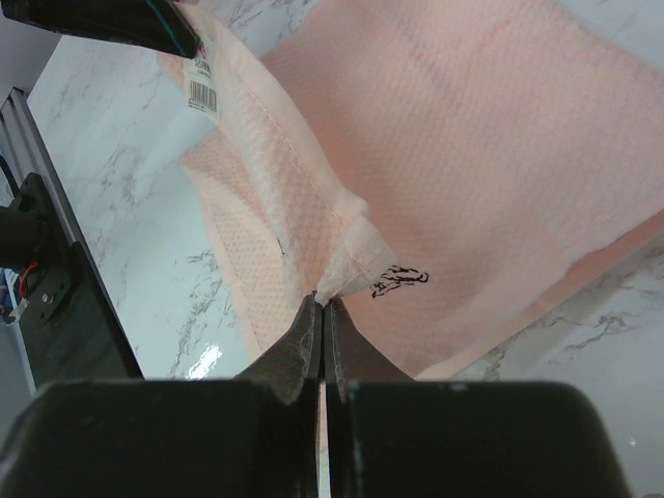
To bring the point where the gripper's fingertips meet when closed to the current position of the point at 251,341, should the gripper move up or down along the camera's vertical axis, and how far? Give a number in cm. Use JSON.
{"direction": "down", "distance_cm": 3.9}

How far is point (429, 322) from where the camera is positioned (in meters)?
0.195

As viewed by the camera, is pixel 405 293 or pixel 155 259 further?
pixel 155 259

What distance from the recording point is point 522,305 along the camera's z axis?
0.592ft

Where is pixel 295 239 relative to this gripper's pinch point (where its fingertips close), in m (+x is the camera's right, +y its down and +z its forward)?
(-0.012, -0.025, 0.014)

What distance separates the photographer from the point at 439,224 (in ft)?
0.682

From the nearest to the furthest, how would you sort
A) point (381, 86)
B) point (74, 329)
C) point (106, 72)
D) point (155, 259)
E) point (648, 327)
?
point (648, 327) < point (381, 86) < point (155, 259) < point (74, 329) < point (106, 72)

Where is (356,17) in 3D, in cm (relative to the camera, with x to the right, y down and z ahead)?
(1.8, -15.8, 27.4)

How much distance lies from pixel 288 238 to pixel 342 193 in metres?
0.028

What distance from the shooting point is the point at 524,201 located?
0.193 m

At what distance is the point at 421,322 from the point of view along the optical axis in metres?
0.196

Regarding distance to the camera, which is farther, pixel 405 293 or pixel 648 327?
pixel 405 293

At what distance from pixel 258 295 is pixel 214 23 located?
161mm

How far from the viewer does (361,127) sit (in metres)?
0.251

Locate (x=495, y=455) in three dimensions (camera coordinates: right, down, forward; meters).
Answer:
(0.013, 0.016, 0.031)

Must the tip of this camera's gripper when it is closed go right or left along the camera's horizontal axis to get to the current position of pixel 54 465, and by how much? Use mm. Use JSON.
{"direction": "left", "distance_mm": 19}

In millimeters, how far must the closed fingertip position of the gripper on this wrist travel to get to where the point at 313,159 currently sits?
62

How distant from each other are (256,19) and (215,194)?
150 mm

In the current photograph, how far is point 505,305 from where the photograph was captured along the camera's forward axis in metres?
0.183

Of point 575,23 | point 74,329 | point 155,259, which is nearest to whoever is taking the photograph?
point 575,23

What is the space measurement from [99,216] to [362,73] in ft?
0.974

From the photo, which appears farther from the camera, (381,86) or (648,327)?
(381,86)

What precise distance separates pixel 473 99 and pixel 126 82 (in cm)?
37.1

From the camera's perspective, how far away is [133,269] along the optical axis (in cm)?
35.1

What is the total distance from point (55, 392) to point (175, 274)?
301 mm

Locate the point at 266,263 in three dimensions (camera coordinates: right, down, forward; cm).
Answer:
(-4.3, 0.9, 27.2)

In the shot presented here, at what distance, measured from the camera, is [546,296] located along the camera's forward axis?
0.181m
